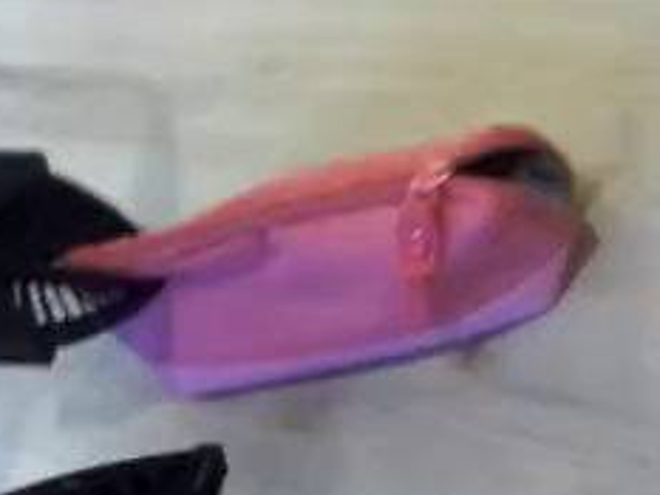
So how long's the pink bag? Tell me briefly.
That's around 20.9 centimetres.

If I'm looking through this camera, how far away is the pink bag? Tell me briefly.
Somewhere near 41.7 centimetres.

